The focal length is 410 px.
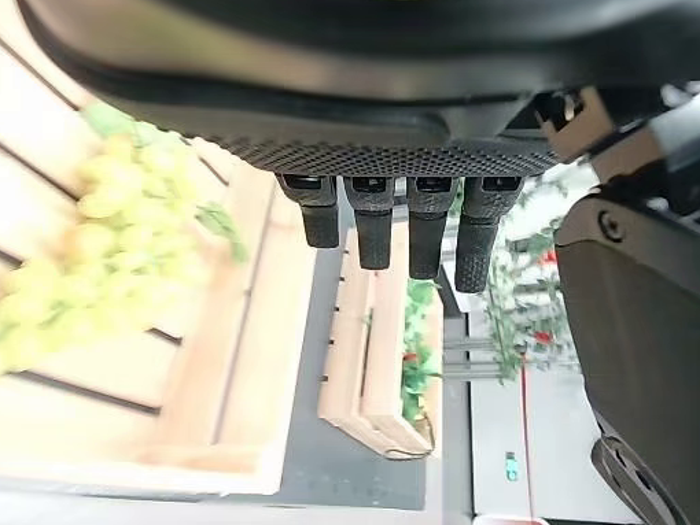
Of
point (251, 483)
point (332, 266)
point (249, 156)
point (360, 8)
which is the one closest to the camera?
point (360, 8)

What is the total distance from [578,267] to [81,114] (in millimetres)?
381

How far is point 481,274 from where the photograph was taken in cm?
15.4

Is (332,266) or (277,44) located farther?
(332,266)

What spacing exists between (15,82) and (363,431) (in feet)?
1.857

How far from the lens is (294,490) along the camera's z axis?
1.698ft

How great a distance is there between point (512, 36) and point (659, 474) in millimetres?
77

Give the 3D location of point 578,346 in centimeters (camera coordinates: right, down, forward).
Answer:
(4.7, 1.7, 8.0)

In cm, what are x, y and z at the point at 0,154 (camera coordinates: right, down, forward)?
(-21.9, -6.7, 29.4)

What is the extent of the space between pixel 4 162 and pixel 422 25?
33.7 cm

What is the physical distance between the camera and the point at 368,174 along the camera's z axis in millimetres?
95

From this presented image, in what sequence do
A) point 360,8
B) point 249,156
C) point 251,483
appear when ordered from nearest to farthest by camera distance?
point 360,8, point 249,156, point 251,483

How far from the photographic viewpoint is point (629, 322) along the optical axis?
6.4 centimetres

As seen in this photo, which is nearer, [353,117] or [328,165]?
[353,117]

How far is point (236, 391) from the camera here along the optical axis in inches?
14.12

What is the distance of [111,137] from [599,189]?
14.75 inches

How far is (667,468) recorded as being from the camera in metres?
0.065

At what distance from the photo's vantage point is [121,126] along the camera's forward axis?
1.176 ft

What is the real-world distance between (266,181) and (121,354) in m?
0.228

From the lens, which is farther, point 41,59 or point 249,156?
point 41,59

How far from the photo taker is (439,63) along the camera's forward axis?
51mm

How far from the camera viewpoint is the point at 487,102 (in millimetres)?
55

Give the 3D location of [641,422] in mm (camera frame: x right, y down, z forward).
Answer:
(53, 29, 68)
